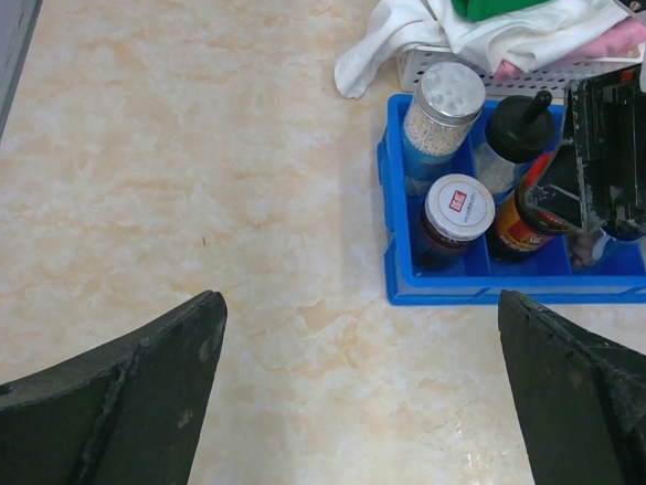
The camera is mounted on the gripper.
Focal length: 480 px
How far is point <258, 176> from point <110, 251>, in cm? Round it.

16 cm

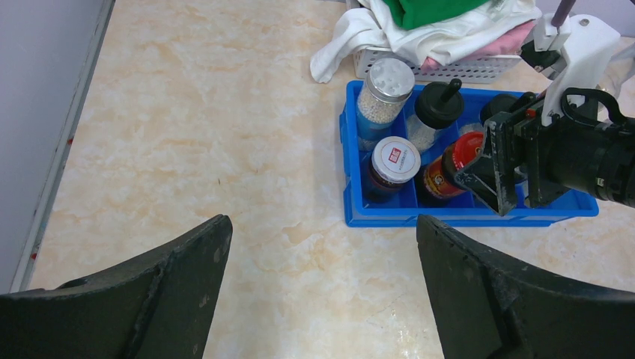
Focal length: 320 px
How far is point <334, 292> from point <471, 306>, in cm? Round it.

36 cm

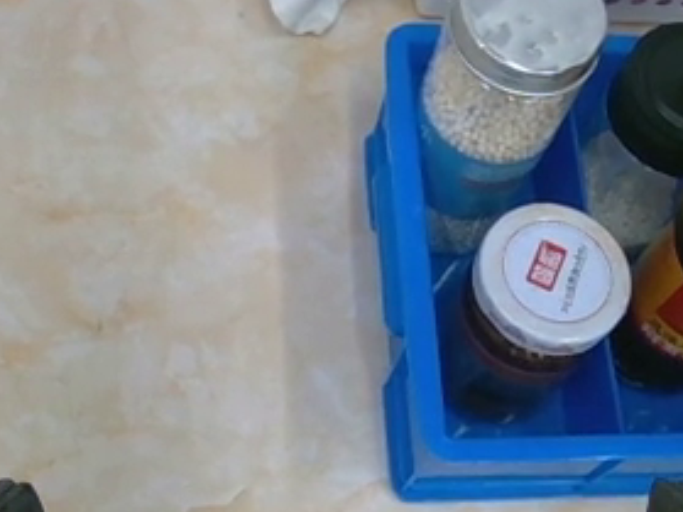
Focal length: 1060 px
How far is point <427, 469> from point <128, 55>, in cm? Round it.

27 cm

